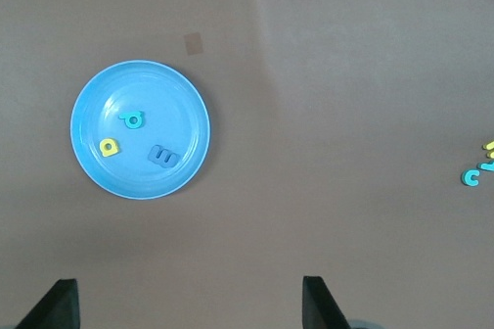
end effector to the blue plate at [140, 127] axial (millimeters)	399
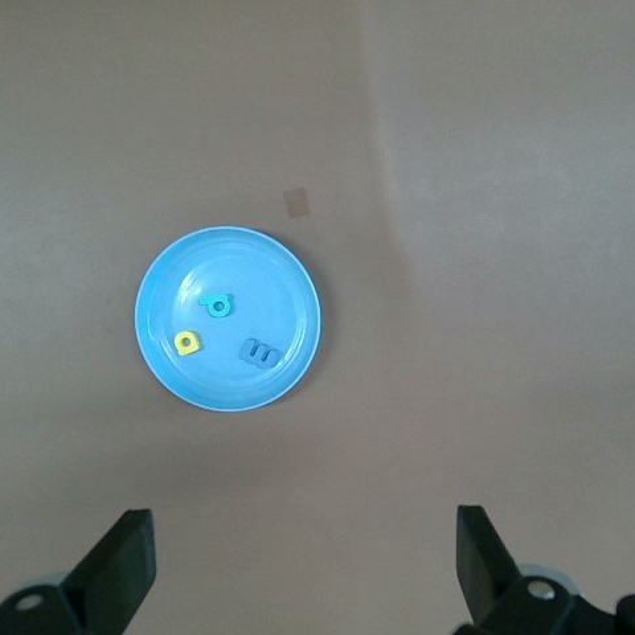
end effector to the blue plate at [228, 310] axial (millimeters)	404
